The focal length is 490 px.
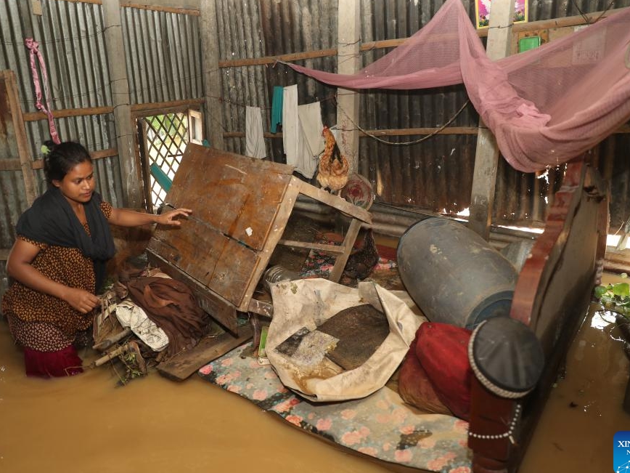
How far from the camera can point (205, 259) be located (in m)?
4.11

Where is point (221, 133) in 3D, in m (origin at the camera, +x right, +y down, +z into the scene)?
(-1.47, -1.62, 7.68)

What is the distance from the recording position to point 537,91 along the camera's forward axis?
4065 mm

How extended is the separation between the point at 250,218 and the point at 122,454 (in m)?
1.87

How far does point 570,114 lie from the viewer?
3393 millimetres

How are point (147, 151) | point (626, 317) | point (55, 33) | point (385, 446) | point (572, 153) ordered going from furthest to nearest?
point (147, 151), point (55, 33), point (626, 317), point (572, 153), point (385, 446)

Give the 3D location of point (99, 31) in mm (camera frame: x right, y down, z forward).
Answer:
(-2526, -2392, 5655)

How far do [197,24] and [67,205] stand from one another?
468 centimetres

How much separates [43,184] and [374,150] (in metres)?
4.03

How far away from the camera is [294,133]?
6937mm

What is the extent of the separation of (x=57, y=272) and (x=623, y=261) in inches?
217

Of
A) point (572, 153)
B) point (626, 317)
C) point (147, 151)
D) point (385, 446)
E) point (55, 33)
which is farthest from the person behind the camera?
point (147, 151)

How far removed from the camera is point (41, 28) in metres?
5.06

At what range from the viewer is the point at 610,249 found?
553cm

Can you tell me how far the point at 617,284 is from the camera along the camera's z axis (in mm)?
4650

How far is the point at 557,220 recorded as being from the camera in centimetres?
263

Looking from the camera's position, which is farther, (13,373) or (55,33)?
(55,33)

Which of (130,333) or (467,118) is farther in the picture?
(467,118)

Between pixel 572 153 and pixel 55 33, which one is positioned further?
pixel 55 33

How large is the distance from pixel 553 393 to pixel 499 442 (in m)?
1.64

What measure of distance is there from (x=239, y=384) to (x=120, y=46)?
14.4 feet

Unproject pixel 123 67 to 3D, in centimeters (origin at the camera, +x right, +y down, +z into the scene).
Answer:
(-233, -204, 586)

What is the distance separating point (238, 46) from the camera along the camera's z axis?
7228mm
